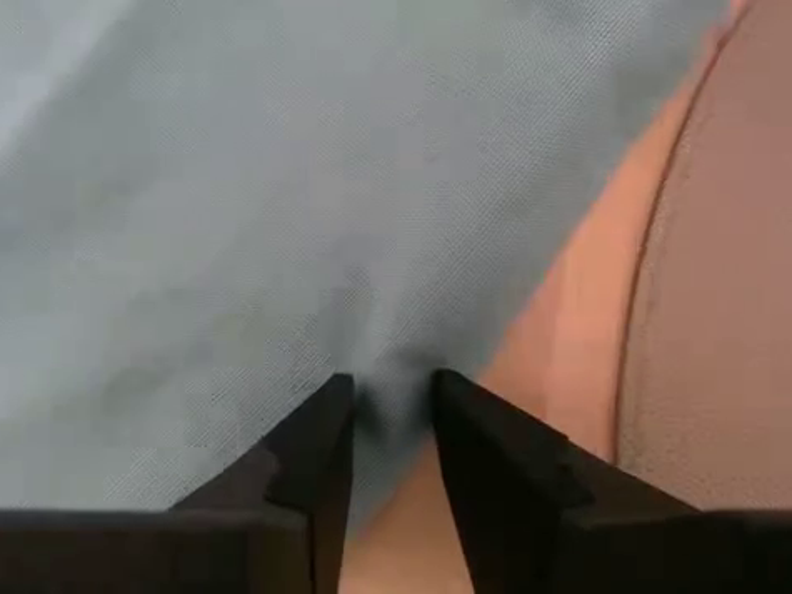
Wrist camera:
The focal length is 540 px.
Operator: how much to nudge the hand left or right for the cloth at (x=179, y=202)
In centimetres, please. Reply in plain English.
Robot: It's 4.7 cm to the left.
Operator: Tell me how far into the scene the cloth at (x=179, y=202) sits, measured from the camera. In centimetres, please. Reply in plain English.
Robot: I'd estimate 11.7 cm.
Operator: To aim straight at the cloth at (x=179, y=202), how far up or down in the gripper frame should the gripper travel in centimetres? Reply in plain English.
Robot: Target offset 3.5 cm up.
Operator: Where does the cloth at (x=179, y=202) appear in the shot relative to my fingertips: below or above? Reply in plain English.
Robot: In the shot, the cloth at (x=179, y=202) is above the fingertips.
